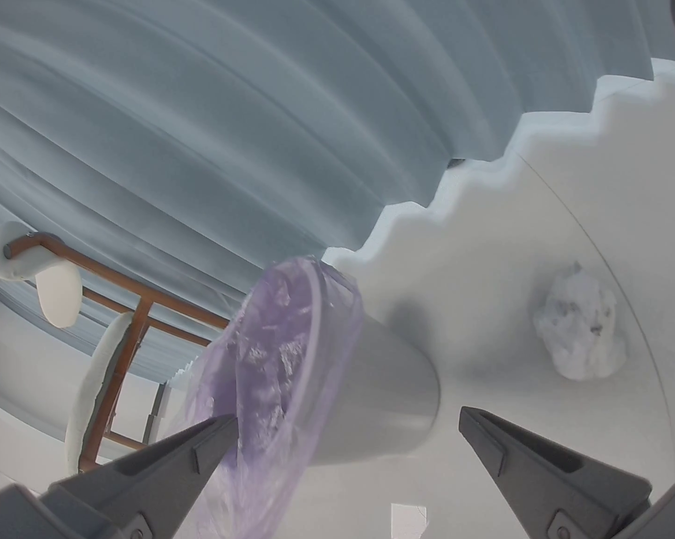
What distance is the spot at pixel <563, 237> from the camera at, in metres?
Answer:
It's roughly 0.259 m from the lens.
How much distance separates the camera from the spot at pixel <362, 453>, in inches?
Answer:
About 8.0 in.
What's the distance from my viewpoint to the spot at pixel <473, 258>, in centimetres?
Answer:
It's about 36.4 cm away.
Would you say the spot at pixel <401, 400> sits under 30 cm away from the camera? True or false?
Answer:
True
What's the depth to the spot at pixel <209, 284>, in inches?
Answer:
28.4 in.
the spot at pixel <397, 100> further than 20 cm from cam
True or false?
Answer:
True
